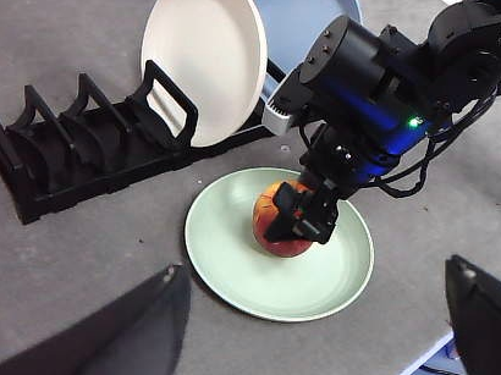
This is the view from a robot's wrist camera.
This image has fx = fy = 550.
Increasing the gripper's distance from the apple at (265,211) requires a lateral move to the right.
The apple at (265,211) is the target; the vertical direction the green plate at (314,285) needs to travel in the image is up.
